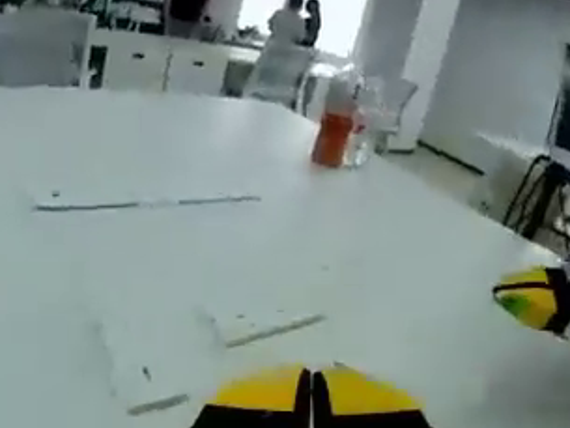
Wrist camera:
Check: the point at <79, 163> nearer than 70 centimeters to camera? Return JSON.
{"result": true}

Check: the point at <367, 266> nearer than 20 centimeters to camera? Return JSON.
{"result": false}

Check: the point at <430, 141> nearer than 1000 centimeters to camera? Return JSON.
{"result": true}

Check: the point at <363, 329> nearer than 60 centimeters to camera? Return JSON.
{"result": true}

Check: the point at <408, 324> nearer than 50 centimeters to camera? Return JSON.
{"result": true}

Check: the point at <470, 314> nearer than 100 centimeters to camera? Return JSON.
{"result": true}

